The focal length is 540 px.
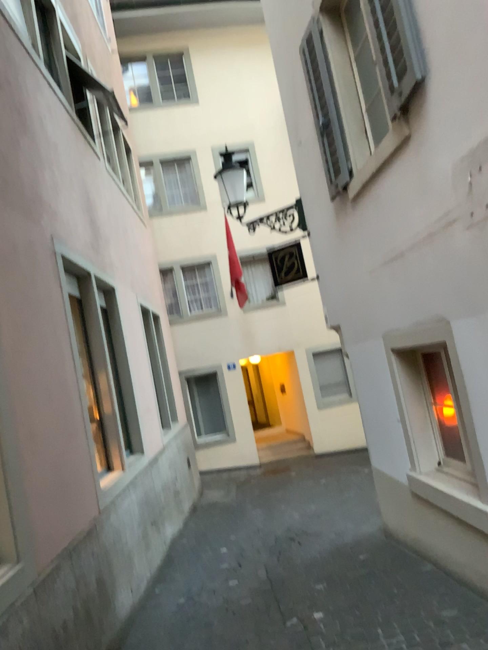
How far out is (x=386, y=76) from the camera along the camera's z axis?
3.52m

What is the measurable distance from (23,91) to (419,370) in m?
3.97

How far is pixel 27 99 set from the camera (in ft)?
15.1

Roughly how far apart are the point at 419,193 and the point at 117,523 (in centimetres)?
358

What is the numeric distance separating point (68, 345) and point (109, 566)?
1776mm

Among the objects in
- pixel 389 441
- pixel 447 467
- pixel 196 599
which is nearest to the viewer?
pixel 447 467

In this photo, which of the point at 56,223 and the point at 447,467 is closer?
the point at 447,467

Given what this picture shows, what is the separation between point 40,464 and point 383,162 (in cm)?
311

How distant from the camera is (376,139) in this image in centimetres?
447

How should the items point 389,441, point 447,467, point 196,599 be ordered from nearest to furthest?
point 447,467 → point 196,599 → point 389,441

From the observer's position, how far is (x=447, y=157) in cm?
302

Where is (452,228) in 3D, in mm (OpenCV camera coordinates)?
(1203, -514, 3121)

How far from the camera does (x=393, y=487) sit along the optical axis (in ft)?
16.0

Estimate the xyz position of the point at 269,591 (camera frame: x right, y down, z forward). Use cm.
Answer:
(21, 220, 438)

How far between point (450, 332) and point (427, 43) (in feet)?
5.63

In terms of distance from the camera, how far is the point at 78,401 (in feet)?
14.8

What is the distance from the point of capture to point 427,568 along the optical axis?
417cm

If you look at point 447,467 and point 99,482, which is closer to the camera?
point 447,467

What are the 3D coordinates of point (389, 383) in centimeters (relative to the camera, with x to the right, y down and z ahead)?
(126, 56, 468)

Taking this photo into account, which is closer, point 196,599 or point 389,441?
point 196,599

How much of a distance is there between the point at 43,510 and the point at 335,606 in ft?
7.03

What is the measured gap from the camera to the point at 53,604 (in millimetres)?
3092

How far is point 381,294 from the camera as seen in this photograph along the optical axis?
447 cm
